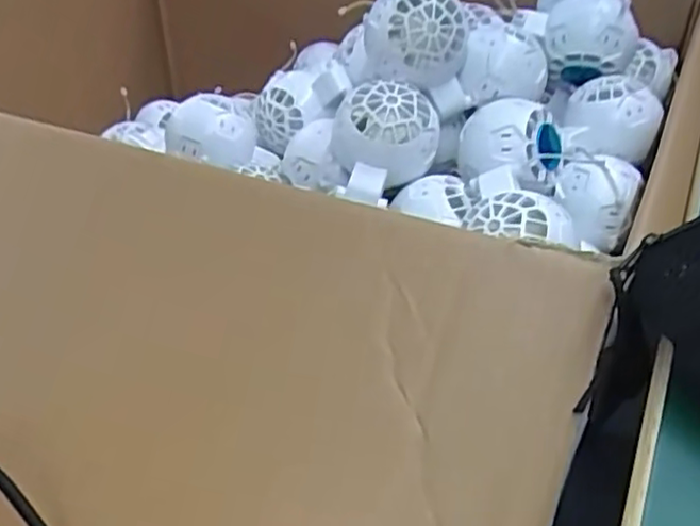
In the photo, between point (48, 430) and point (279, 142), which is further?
point (279, 142)

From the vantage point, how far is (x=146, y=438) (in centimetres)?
42.3

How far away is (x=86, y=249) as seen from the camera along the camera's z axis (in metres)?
0.397

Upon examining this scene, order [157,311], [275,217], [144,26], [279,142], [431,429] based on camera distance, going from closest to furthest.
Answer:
[431,429]
[275,217]
[157,311]
[279,142]
[144,26]

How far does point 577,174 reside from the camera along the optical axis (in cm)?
44.0

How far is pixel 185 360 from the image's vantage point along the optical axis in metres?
0.403

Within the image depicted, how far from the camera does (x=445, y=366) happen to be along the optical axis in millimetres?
301

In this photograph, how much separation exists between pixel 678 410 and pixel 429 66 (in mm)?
263

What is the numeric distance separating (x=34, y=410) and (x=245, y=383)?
12.6cm

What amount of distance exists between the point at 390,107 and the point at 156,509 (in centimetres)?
27.1

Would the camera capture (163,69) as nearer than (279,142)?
No

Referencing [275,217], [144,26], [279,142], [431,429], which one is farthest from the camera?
[144,26]

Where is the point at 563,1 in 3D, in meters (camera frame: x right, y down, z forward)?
(0.144, -0.176, 0.500)

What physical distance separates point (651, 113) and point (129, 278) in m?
0.326

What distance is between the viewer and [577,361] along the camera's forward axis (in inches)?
11.69

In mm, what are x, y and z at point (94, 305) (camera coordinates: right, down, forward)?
(-138, 23, 400)

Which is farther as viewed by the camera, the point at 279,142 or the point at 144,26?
the point at 144,26

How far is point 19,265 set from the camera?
0.401 m

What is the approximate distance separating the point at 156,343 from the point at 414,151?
0.180 meters

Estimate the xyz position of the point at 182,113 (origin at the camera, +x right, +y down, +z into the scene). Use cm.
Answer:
(-11.7, -10.4, 51.7)

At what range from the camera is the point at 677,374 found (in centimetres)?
26.2

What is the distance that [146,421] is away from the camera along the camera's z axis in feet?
1.377

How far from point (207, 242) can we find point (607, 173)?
233mm
